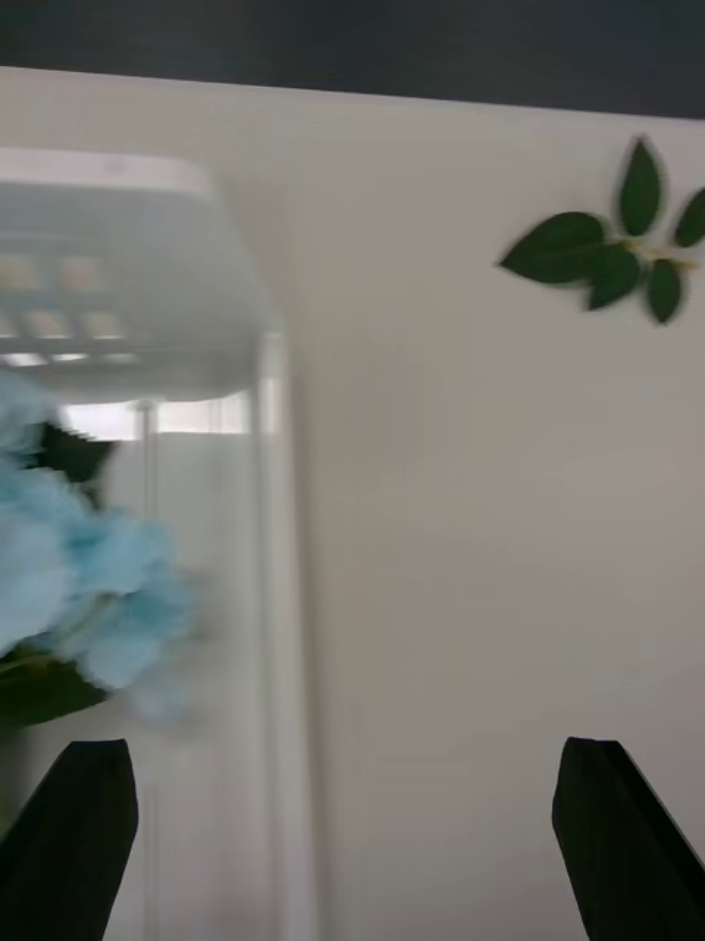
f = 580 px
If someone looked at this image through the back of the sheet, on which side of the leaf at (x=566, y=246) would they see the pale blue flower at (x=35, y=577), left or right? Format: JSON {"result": "right"}
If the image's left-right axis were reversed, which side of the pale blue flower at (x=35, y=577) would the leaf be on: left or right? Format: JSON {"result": "left"}
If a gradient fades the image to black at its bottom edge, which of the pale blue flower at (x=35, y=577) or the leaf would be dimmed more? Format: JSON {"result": "the pale blue flower"}
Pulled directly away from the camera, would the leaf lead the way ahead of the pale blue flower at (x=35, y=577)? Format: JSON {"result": "yes"}
